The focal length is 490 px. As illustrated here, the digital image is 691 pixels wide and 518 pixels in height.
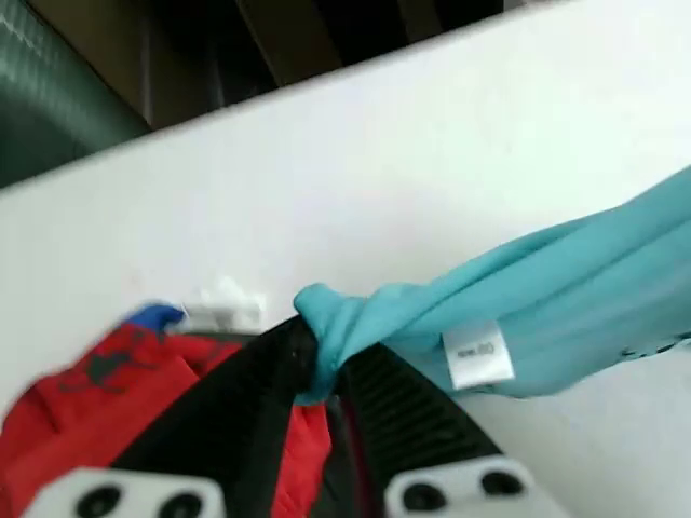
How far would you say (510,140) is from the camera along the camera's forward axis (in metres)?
0.437

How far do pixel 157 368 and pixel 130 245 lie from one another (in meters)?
0.211

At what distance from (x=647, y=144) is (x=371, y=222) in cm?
23.7

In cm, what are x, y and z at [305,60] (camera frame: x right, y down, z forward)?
(-10.8, -52.7, 130.8)

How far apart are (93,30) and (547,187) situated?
43.22 inches

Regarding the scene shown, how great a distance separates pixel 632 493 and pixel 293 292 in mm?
277

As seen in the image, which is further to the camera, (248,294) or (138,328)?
(248,294)

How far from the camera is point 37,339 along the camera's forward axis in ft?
1.497

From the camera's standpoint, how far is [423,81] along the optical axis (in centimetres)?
49.0

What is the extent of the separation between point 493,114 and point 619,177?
0.122 m

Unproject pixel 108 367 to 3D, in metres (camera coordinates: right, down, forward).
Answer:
(-0.151, 0.070, 0.313)

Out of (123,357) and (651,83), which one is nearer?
(123,357)

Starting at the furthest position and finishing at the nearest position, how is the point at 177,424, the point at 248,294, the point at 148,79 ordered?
the point at 148,79
the point at 248,294
the point at 177,424

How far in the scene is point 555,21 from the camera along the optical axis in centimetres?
48.6

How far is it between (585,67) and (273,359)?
0.463 m

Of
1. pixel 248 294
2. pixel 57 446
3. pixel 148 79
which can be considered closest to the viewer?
pixel 57 446

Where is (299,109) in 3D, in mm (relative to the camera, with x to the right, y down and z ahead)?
(-48, -155, 511)

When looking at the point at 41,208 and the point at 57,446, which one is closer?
the point at 57,446

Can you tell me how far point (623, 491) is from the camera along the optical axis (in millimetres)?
305

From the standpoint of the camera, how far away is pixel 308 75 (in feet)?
4.422

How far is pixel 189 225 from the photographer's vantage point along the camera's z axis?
0.476 m

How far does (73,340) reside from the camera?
0.447 metres

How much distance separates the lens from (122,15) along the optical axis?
1231mm
